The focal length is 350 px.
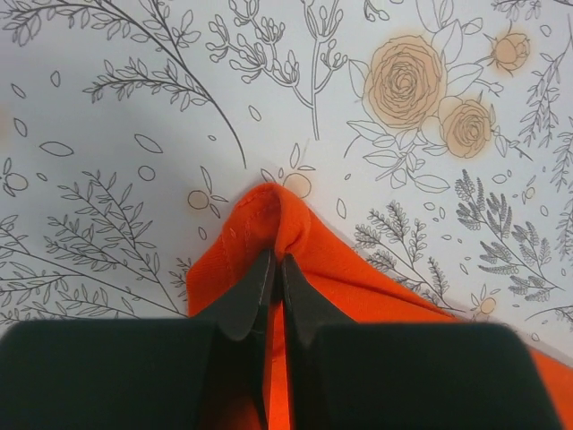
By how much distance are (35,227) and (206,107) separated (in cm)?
7.9

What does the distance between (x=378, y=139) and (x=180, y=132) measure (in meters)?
0.085

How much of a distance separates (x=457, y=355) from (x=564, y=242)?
0.227 meters

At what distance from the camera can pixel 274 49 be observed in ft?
0.445

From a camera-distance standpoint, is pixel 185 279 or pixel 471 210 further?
pixel 471 210

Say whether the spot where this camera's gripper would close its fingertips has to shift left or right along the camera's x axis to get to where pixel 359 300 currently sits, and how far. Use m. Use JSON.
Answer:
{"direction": "right", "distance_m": 0.039}

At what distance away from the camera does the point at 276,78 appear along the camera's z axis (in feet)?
0.454

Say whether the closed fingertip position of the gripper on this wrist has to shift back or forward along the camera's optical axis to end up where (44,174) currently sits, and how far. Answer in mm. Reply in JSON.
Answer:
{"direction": "back", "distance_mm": 22}

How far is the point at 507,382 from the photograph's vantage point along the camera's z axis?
30 millimetres

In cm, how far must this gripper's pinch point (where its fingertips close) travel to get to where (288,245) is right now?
0.9

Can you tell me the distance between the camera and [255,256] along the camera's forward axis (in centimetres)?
14.6

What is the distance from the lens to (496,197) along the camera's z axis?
0.594 feet

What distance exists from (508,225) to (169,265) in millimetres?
175

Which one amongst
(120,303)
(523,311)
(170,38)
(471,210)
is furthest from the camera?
(523,311)

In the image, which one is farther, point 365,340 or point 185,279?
point 185,279

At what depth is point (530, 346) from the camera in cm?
21.8

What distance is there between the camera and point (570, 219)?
198 mm

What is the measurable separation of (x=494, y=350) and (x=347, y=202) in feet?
0.430

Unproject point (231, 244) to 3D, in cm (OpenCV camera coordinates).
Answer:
(-2.0, 1.1, 14.5)

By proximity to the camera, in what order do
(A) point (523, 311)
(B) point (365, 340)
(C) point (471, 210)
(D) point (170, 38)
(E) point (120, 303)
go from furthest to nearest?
(A) point (523, 311)
(C) point (471, 210)
(E) point (120, 303)
(D) point (170, 38)
(B) point (365, 340)

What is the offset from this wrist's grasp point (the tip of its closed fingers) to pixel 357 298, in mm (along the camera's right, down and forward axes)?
(38, 19, 14)

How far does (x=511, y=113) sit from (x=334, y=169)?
9.5cm

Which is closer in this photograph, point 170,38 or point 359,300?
point 170,38

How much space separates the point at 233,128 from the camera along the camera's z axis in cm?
14.0

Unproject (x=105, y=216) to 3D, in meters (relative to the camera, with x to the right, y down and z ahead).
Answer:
(-0.068, -0.001, 0.137)

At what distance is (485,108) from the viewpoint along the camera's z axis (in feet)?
0.542

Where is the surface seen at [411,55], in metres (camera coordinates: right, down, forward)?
(0.057, -0.070, 0.149)
